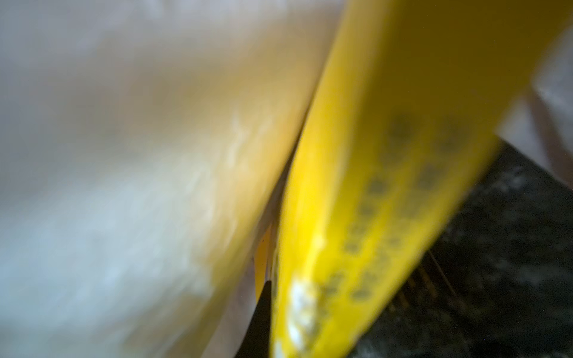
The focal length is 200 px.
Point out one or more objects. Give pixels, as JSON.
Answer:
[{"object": "yellow book", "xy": [372, 154]}]

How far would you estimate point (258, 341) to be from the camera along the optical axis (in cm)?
6.1

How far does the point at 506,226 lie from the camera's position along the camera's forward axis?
0.09 m

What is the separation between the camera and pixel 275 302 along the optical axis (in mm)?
74

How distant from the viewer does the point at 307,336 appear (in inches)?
2.49

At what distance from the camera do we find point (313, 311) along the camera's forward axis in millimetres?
67

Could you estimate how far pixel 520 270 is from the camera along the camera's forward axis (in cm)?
8.2
